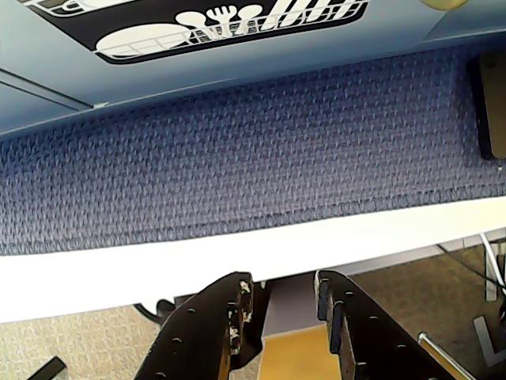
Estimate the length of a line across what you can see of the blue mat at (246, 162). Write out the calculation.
Physical span ≈ 8.3 cm
Endpoints: (236, 86), (255, 228)
Span in pixels = sqrt((255 - 236)^2 + (228 - 86)^2) = 143 px
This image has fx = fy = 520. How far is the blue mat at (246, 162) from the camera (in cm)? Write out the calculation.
Distance = focal length * physical span / span in pixels = 520 * 8.3 / 143 = 30.2 cm
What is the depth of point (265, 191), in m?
0.304
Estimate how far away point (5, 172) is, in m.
0.308
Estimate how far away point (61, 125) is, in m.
0.304
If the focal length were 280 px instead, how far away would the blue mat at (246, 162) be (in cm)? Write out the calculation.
Distance = focal length * physical span / span in pixels = 280 * 8.3 / 143 = 16.3 cm
